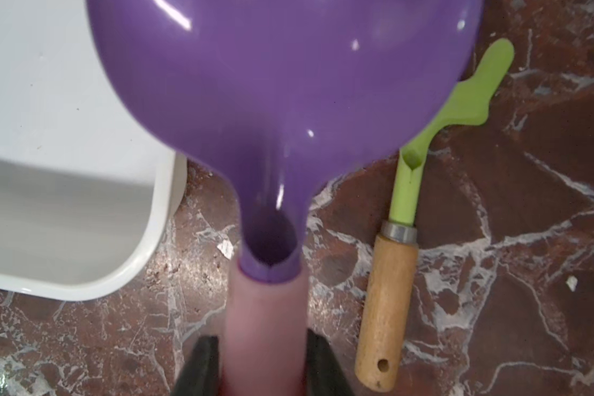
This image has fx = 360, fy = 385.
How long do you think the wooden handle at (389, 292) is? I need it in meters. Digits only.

0.077

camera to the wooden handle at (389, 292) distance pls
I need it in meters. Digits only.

0.198

